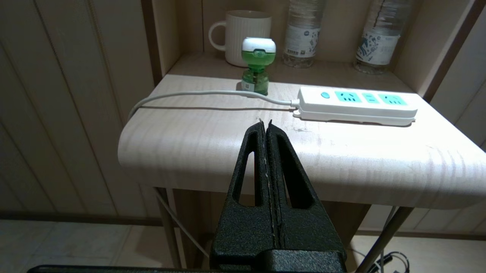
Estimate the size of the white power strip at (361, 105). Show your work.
Real size ≈ 15.0 cm
Opposite edges: (299, 102), (417, 109)
Size in the image = √((417 - 299)² + (109 - 102)²) = 118 px
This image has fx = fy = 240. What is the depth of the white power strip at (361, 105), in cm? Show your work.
Depth = focal length · real size / size in the image = 240 · 15.0 / 118 = 30.5 cm
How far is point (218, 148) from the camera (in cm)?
28.0
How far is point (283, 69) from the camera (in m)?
0.463
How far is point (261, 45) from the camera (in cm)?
32.8
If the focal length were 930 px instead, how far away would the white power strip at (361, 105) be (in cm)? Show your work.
Depth = focal length · real size / size in the image = 930 · 15.0 / 118 = 118.2 cm
